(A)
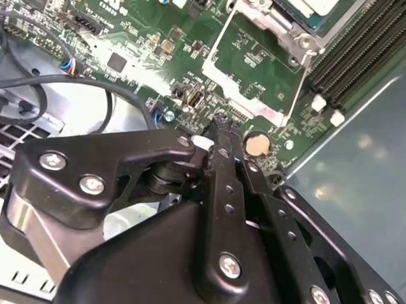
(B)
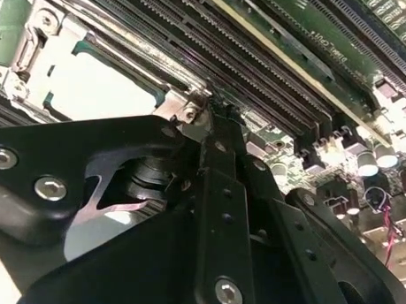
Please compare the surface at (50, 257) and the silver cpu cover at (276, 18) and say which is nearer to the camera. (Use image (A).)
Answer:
Looks like the surface at (50, 257).
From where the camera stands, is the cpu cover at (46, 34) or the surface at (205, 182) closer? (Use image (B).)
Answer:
The surface at (205, 182) is nearer the lens.
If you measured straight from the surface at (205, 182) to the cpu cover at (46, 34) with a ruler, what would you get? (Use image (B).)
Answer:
96 millimetres
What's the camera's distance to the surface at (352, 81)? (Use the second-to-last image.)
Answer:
Depth: 197 millimetres.
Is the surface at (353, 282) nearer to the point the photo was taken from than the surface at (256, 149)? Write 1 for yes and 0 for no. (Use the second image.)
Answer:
1
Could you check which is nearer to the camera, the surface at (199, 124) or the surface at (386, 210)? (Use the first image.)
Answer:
The surface at (199, 124) is closer to the camera.
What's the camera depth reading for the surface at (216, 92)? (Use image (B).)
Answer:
The camera is 154 millimetres from the surface at (216, 92).
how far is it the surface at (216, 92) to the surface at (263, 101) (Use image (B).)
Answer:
~21 millimetres
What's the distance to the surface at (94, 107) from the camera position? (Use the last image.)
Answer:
159 millimetres, roughly.
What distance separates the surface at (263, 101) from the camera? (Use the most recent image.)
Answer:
Somewhere near 149 millimetres.
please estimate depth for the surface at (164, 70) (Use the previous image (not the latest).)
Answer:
It's roughly 191 millimetres from the lens.
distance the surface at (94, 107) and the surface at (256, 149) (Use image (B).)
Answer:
Somewhere around 78 millimetres.
